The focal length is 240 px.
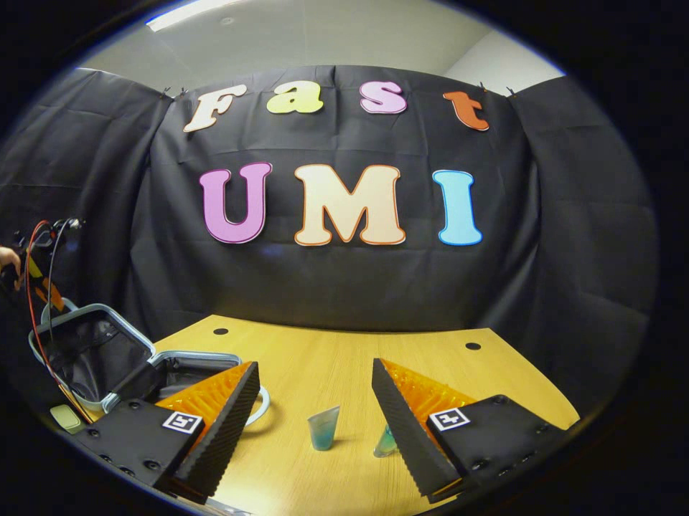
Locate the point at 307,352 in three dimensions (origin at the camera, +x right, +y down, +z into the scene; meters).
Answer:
(-0.102, 0.315, 0.614)

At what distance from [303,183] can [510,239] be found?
83.7cm

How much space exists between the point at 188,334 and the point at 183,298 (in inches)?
10.46

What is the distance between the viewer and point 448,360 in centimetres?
57.7

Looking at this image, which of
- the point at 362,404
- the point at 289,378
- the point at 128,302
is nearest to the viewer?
the point at 362,404

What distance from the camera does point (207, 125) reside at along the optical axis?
75.7cm

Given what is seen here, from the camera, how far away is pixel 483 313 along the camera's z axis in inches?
30.49

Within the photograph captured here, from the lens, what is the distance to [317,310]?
2.565 feet

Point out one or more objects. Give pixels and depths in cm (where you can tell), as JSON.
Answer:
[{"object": "tube", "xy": [322, 427], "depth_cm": 23.3}, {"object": "bottle", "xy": [385, 443]}]

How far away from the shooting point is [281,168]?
29.67 inches

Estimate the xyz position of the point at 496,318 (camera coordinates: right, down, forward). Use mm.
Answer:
(640, 272, 773)

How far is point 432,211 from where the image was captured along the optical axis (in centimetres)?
75.5

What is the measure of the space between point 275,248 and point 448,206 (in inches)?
24.93

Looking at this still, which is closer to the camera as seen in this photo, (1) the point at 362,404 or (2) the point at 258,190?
(1) the point at 362,404

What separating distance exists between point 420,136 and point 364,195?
1.250 ft

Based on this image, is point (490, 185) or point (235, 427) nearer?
point (235, 427)

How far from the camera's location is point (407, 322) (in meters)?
0.78

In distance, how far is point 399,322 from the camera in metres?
0.78
